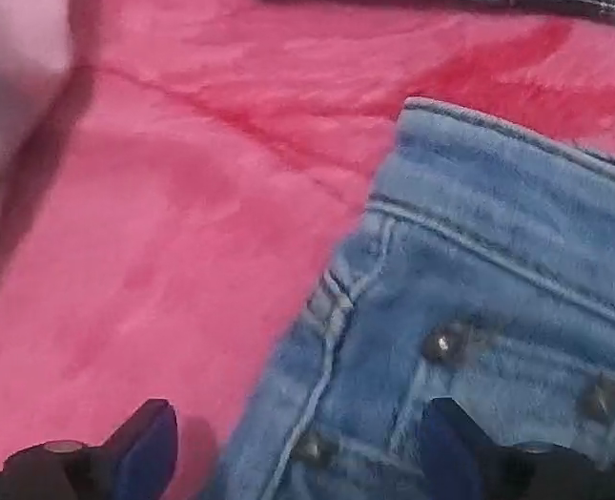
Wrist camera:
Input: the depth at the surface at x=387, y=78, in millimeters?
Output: 214
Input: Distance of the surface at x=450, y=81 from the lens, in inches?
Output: 8.3
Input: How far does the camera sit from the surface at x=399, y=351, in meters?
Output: 0.164
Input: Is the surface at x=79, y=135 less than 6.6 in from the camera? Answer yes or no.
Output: No
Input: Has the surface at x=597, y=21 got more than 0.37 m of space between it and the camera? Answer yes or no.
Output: No
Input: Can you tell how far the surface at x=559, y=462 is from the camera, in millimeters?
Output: 90
